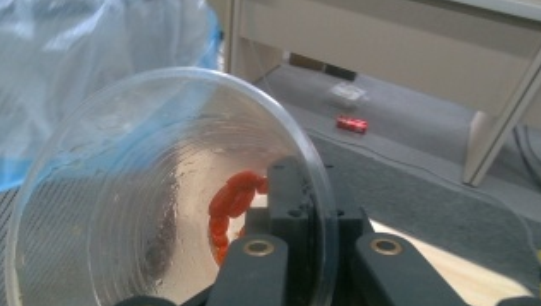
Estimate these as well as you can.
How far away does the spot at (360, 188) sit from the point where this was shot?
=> It's about 147.7 centimeters away.
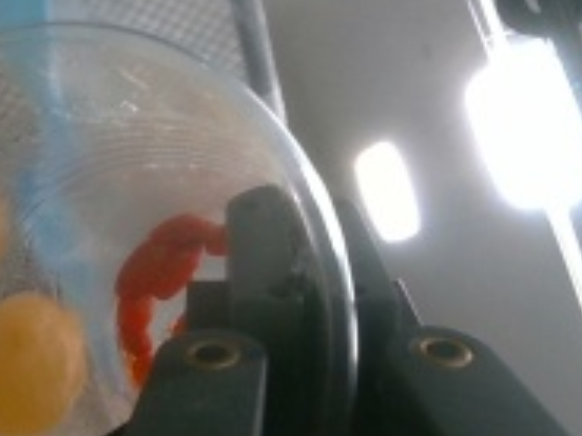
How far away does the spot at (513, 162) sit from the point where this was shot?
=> It's about 244.9 centimeters away.
